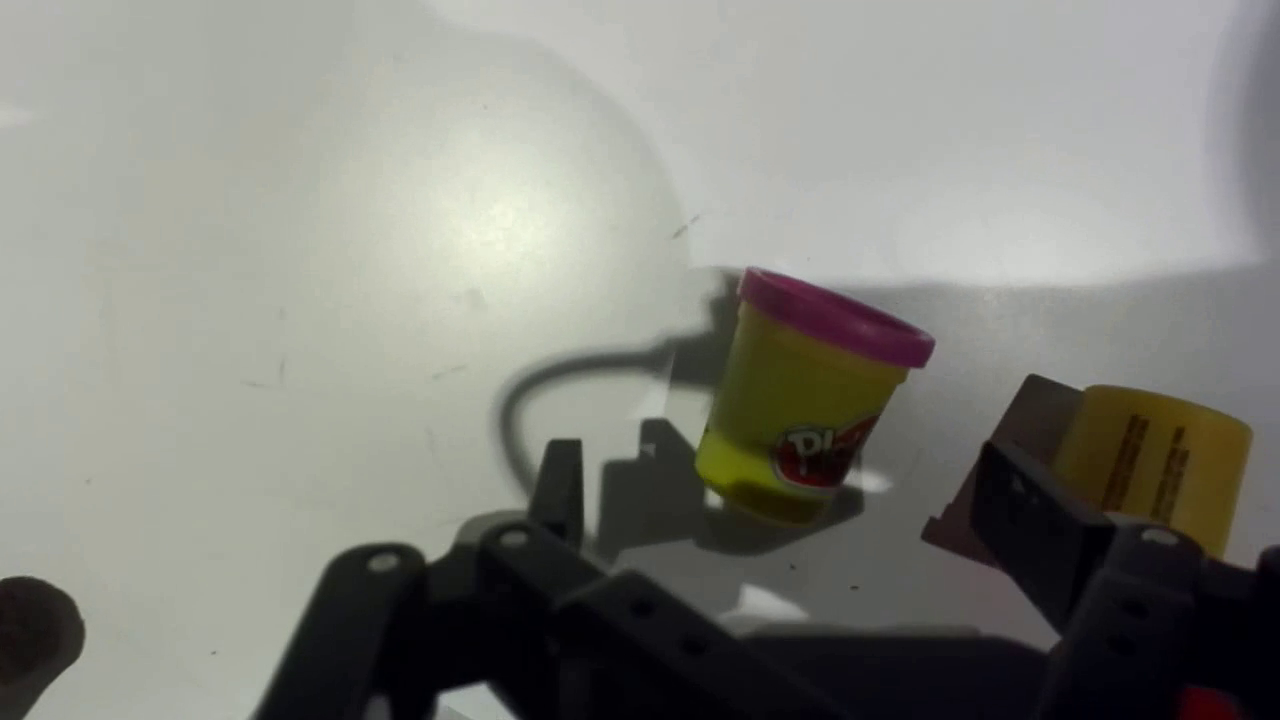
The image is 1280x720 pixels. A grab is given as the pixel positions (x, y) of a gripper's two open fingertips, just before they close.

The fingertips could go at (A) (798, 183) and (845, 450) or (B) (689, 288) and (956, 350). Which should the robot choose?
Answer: B

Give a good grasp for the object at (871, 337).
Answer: [[673, 499], [923, 283]]

